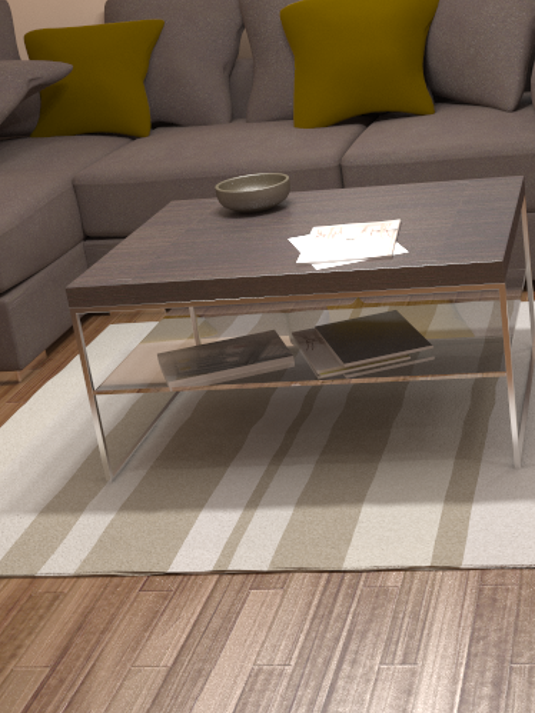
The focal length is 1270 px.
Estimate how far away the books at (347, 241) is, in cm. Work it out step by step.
Opposite edges: (288, 240), (399, 227)
Real span ≈ 28.9 cm
Apparent span = √((399 − 288)² + (240 − 227)²) = 112 px
Depth = focal length × real span / apparent span = 1270 × 28.9 / 112 = 327.7 cm
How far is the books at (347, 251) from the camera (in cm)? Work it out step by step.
Opposite edges: (298, 253), (407, 252)
Real span ≈ 28.3 cm
Apparent span = √((407 − 298)² + (253 − 252)²) = 109 px
Depth = focal length × real span / apparent span = 1270 × 28.3 / 109 = 329.7 cm
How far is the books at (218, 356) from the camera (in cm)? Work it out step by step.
Opposite edges: (162, 373), (288, 348)
Real span ≈ 34.7 cm
Apparent span = √((288 − 162)² + (373 − 348)²) = 128 px
Depth = focal length × real span / apparent span = 1270 × 34.7 / 128 = 344.3 cm
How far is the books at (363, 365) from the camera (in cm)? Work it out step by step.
Opposite edges: (317, 375), (412, 360)
Real span ≈ 26.0 cm
Apparent span = √((412 − 317)² + (375 − 360)²) = 96 px
Depth = focal length × real span / apparent span = 1270 × 26.0 / 96 = 344.0 cm
